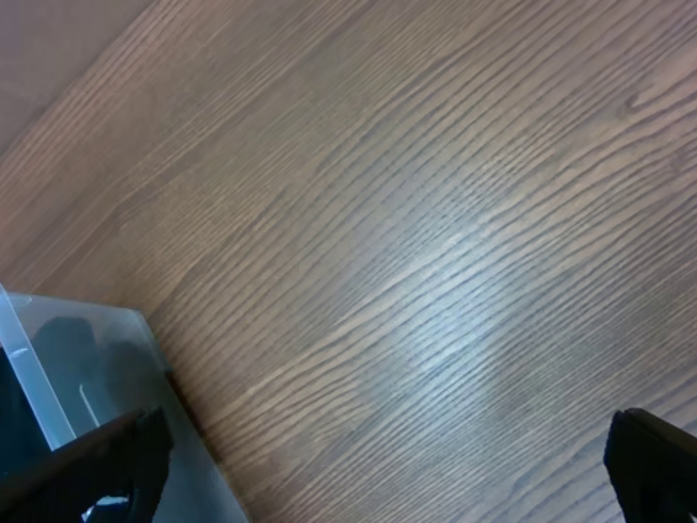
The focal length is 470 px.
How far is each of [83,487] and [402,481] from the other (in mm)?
313

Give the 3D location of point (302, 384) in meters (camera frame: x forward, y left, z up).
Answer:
(0.384, 0.036, -0.099)

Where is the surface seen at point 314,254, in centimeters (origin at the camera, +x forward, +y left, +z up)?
(39.3, 2.7, 0.5)

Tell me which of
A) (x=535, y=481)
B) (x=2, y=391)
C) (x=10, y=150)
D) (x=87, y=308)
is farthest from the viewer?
(x=10, y=150)

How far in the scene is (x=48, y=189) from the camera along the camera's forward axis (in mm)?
510

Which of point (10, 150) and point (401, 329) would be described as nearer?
point (401, 329)

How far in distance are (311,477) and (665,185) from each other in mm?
338

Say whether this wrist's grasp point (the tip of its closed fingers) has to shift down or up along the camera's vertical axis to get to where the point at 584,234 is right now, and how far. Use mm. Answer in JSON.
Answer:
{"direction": "up", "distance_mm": 53}

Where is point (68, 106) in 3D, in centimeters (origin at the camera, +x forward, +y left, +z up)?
(51.4, 29.0, 16.2)

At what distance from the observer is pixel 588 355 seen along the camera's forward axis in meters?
0.311

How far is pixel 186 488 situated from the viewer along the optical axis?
353 mm

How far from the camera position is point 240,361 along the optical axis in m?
0.406

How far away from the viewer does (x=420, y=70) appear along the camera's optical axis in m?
0.378

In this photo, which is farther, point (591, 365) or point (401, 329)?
point (401, 329)

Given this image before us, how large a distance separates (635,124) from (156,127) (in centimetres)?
41.8

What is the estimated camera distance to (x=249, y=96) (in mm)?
434

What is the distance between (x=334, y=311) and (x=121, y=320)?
18.8cm

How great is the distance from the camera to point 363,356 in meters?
0.368

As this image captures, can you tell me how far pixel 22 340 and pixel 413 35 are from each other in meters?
0.357

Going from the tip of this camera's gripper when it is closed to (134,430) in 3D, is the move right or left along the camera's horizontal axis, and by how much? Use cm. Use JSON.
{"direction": "left", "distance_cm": 4.6}

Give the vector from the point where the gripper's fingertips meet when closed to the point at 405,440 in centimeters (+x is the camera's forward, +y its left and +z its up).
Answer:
(25.5, -3.6, -9.9)

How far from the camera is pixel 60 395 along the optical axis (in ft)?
0.998

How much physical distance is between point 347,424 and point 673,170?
0.981ft

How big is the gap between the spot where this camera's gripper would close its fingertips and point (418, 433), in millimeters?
272

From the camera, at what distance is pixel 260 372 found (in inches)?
15.69

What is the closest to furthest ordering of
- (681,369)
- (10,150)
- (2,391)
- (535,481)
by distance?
(681,369) < (535,481) < (2,391) < (10,150)

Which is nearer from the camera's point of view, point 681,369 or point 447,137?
point 681,369
